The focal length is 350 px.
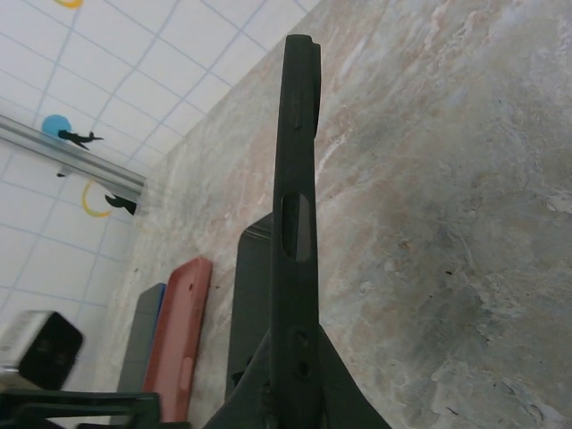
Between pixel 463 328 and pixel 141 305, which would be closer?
pixel 463 328

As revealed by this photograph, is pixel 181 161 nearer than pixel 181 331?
No

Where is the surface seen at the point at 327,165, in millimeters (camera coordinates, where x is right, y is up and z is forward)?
(26, 33, 237)

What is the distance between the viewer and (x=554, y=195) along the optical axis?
0.125 m

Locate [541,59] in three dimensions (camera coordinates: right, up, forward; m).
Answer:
(0.108, 0.067, 0.148)

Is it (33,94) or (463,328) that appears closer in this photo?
(463,328)

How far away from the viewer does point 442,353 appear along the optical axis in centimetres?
13.4

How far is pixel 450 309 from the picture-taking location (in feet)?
0.455

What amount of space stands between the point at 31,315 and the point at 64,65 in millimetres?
392

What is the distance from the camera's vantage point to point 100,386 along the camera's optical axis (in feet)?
1.385

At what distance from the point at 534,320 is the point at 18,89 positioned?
0.671 meters

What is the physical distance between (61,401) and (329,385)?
0.572ft

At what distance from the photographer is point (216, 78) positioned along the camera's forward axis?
47.2 cm

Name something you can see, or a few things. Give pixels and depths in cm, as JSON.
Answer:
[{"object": "phone case", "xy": [298, 223], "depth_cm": 7.7}]

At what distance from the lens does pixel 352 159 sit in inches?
8.65

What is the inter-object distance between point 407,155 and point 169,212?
365mm

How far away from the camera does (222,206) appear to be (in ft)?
1.125

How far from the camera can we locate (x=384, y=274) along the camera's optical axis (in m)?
0.169
